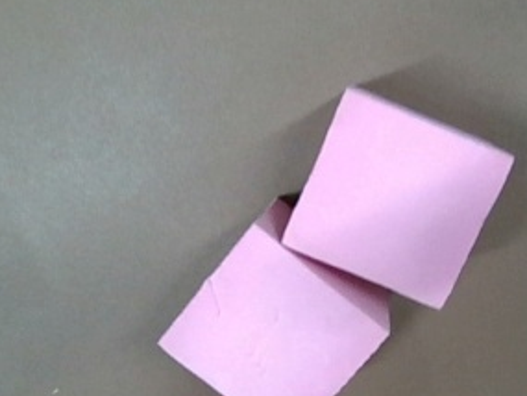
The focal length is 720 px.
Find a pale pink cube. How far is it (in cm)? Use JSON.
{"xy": [404, 189], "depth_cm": 24.7}
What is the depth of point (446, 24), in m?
0.29
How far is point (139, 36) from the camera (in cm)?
29.6
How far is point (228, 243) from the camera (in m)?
0.32
